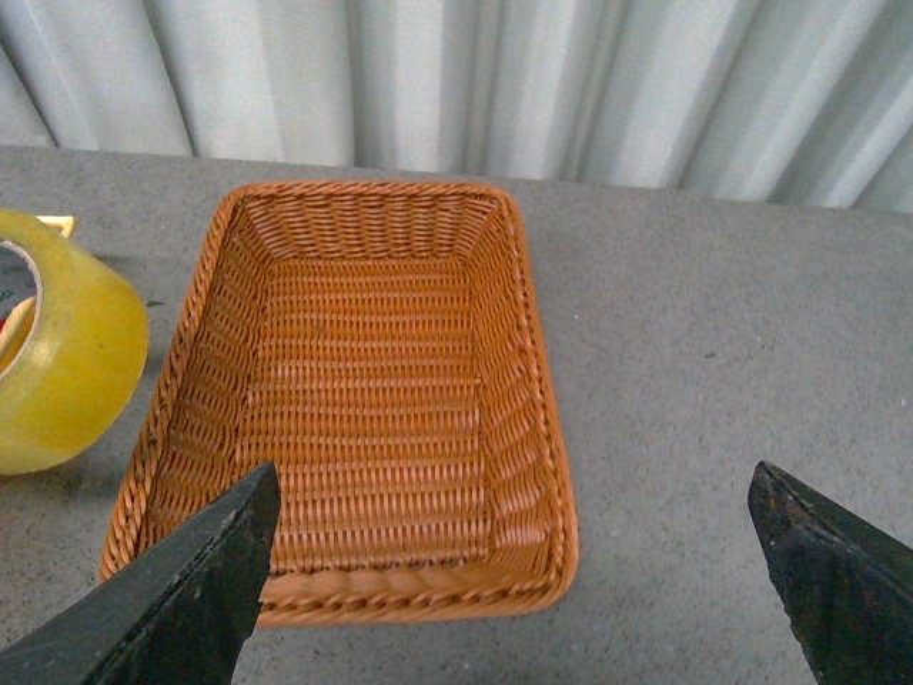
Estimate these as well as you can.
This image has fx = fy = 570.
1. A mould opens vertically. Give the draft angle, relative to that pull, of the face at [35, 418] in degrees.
9°
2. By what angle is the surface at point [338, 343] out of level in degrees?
2°
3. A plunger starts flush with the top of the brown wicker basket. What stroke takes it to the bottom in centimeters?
6 centimetres
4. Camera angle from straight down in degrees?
40°
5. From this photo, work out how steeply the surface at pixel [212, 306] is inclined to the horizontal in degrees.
68°
